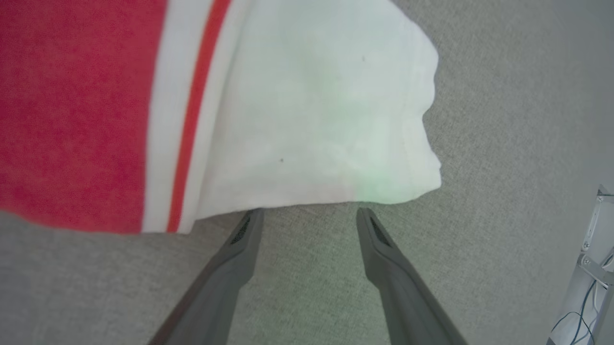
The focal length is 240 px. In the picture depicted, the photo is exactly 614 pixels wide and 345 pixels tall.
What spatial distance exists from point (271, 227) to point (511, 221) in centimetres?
17.3

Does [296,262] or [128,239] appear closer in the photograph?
[128,239]

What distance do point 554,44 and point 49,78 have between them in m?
0.344

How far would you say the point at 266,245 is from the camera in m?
0.107

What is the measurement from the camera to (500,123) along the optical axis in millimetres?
160

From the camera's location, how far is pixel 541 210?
0.180 metres

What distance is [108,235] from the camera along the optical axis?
0.089m

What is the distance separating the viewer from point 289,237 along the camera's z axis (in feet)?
0.362

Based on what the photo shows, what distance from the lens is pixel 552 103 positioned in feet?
0.622

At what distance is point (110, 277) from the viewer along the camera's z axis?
0.091 meters

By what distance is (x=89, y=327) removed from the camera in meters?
0.090

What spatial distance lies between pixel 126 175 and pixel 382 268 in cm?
9.5

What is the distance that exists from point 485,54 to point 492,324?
19.0 cm

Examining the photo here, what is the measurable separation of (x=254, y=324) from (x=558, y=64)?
1.032 feet

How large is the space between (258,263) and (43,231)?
0.082 meters

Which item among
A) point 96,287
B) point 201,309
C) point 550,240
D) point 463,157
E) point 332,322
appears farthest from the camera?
point 550,240

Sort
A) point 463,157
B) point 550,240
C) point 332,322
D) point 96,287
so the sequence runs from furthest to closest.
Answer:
1. point 550,240
2. point 463,157
3. point 332,322
4. point 96,287

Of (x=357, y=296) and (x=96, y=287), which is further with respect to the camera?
(x=357, y=296)

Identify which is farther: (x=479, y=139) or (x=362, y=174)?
(x=479, y=139)

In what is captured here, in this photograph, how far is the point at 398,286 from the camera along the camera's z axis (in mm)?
68

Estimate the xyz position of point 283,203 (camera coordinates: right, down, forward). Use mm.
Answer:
(-10, 14, 106)

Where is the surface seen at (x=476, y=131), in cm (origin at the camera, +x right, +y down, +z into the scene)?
(11.2, -2.7, 15.1)

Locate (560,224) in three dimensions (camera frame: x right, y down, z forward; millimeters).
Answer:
(222, 45, 194)
